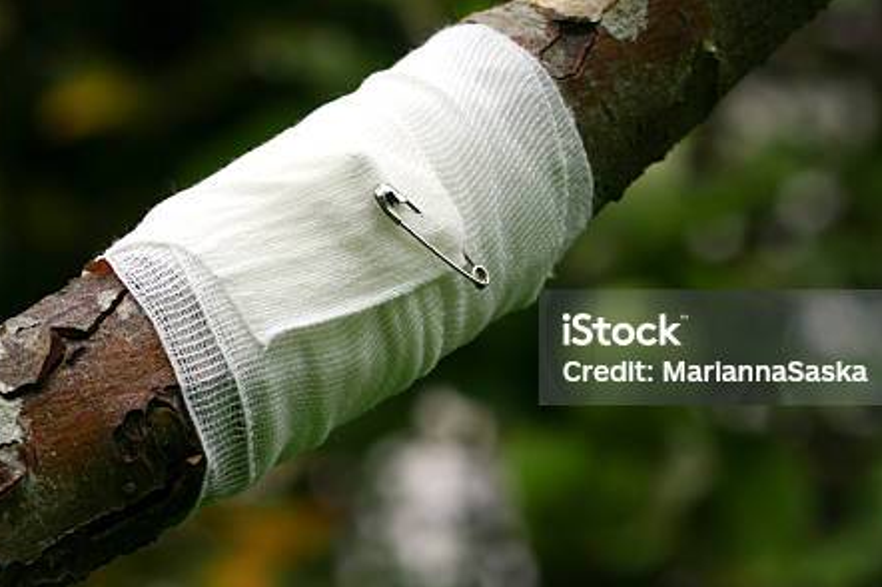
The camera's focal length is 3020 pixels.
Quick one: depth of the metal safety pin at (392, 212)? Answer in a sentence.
The metal safety pin at (392, 212) appears at a camera distance of 626 millimeters.
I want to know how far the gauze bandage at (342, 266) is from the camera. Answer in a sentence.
The gauze bandage at (342, 266) sits 630 millimeters from the camera.
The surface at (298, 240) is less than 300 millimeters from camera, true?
No.
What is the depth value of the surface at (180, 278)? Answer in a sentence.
The surface at (180, 278) has a depth from the camera of 616 millimeters.
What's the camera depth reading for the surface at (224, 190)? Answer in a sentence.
The camera's distance to the surface at (224, 190) comes out to 628 millimeters.
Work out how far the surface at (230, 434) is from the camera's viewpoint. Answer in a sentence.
The camera sees the surface at (230, 434) at a depth of 615 millimeters.
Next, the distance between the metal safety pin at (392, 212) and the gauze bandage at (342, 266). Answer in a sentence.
Measured in 3D, the distance from the metal safety pin at (392, 212) to the gauze bandage at (342, 266) is 16 millimeters.
